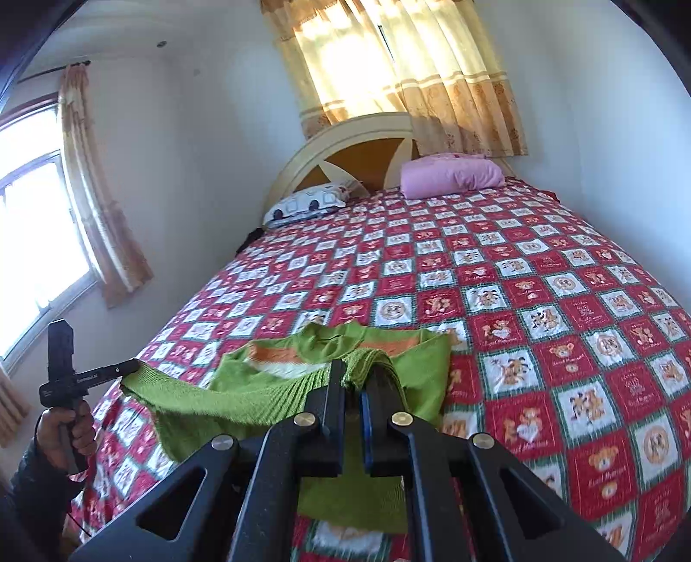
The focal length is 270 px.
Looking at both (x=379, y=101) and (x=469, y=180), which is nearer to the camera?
(x=469, y=180)

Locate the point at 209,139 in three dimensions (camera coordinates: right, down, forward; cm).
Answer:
(-117.3, -134.5, 174.5)

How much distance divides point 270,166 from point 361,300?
1723 millimetres

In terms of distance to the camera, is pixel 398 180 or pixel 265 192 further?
pixel 265 192

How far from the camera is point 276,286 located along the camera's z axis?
0.80 metres

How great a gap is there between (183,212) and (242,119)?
2.887 feet

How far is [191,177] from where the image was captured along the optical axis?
1.83 m

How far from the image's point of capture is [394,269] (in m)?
0.67

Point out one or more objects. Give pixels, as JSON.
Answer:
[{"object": "side window", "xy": [35, 237]}]

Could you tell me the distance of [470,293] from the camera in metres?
0.49

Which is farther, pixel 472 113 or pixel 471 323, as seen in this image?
pixel 472 113

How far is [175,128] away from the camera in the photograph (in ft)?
5.23

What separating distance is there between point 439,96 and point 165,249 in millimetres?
2124

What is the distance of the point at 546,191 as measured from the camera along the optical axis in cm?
131.1

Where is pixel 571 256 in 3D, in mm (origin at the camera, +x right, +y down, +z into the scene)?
(527, -99, 455)

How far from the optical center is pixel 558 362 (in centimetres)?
28.3

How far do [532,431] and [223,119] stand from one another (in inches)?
97.39

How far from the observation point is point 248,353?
51.6 centimetres
